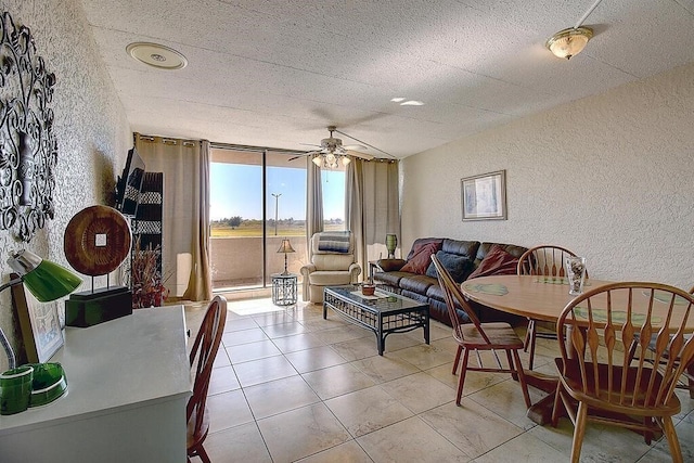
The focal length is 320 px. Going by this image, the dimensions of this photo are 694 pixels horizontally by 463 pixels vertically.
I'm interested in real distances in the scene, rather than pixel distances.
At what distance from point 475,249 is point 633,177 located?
1840 millimetres

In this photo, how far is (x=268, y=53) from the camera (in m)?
2.38

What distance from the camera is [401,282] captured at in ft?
14.8

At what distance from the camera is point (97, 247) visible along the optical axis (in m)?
1.62

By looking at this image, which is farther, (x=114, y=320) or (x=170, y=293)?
(x=170, y=293)

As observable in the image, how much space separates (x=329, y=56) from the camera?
2.43 m

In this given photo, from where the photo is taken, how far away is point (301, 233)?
5.82 m

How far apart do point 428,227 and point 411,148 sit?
1.36 m

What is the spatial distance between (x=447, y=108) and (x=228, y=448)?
11.6 ft

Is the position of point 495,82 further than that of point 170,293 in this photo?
No

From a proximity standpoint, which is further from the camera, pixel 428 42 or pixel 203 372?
pixel 428 42

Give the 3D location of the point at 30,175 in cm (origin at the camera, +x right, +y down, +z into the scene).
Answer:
(-117, -21, 120)

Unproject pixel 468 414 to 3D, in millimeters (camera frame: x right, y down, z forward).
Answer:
(765, 1149, 2033)

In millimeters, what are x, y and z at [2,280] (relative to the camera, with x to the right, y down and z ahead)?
(-1078, 153, 1016)

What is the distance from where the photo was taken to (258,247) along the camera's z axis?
18.4 feet

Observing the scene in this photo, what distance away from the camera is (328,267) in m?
5.14

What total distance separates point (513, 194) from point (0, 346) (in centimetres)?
446

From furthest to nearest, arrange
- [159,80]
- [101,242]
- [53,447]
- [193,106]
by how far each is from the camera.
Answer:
[193,106]
[159,80]
[101,242]
[53,447]

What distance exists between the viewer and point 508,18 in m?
1.98

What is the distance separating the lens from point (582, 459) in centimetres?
165

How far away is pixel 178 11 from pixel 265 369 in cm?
257

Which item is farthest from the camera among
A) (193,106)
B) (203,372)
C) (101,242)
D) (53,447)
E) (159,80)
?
(193,106)

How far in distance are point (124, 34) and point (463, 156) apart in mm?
4140
